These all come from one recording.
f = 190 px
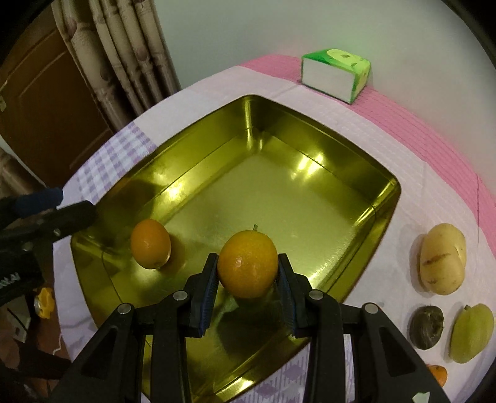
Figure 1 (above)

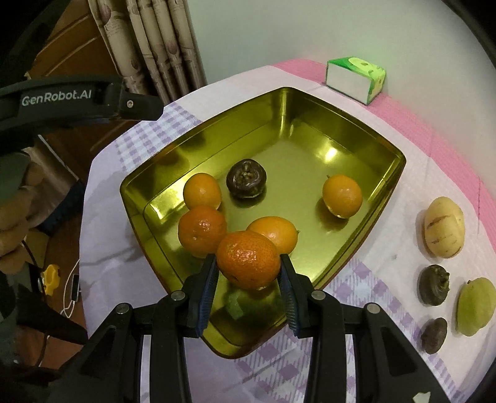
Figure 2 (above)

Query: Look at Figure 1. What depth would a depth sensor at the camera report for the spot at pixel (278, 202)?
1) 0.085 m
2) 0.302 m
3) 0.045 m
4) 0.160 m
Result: 4) 0.160 m
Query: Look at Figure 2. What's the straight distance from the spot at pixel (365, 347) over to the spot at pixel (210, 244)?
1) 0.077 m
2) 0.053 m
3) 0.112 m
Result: 3) 0.112 m
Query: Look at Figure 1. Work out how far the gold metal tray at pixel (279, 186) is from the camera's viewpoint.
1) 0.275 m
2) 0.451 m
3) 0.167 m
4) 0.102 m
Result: 3) 0.167 m
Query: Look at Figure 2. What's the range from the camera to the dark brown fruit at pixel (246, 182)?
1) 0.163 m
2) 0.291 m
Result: 1) 0.163 m
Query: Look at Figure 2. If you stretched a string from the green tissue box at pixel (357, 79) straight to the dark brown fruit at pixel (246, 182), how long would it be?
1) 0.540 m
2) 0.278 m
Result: 2) 0.278 m
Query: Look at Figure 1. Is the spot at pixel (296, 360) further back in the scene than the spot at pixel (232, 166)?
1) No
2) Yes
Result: 1) No
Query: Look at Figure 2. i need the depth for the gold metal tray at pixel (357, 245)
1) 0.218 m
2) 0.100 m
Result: 2) 0.100 m
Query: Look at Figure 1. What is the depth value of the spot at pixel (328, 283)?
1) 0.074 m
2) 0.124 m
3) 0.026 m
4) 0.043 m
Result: 2) 0.124 m
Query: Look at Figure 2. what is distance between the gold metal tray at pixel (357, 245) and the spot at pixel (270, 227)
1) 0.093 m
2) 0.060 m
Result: 2) 0.060 m
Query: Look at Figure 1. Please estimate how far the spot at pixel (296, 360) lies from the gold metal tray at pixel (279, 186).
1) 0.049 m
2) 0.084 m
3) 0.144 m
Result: 3) 0.144 m
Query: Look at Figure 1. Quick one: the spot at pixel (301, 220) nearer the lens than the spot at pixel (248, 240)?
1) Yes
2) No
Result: 2) No
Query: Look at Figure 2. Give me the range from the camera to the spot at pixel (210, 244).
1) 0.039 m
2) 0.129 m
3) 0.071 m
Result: 2) 0.129 m
